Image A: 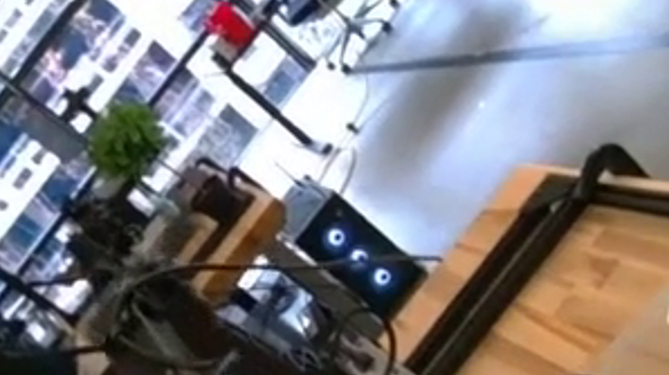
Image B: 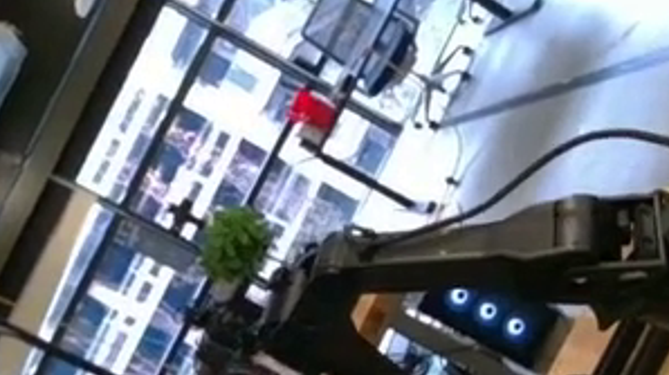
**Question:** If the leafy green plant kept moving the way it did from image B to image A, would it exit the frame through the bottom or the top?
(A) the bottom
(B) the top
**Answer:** (B)

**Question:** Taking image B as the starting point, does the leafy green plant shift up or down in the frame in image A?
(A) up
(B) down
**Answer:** (A)

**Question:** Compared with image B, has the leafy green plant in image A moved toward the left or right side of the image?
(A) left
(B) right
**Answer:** (A)

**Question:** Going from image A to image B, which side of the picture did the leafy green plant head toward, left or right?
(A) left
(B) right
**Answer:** (B)

